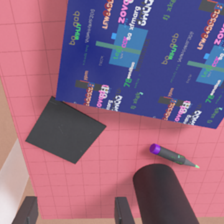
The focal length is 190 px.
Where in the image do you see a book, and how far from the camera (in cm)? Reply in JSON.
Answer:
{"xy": [165, 55], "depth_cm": 21.3}

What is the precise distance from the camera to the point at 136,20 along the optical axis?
193mm

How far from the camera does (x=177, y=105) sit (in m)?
0.25

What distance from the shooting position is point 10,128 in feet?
4.39

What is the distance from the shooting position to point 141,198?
0.995ft

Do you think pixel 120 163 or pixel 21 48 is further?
pixel 120 163

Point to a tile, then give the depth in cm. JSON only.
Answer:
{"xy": [65, 131], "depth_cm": 28.4}

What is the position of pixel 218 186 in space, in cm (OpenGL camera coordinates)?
(19.3, -13.8, -38.3)

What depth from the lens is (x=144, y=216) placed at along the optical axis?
0.28 m

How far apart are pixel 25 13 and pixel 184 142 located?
28.8 centimetres

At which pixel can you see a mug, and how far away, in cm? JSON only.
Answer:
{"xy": [162, 197], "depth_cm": 28.4}

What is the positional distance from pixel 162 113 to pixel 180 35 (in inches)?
3.60

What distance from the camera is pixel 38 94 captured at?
0.834 feet

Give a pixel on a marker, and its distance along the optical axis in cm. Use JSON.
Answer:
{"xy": [170, 155], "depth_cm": 31.2}

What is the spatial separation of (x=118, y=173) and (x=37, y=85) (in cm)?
20.6

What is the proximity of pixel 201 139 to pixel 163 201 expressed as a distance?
114 mm

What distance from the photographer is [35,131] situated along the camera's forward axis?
28.0 cm

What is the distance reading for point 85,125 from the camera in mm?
282

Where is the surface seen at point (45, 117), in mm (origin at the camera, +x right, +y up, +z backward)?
(-96, -8, -269)
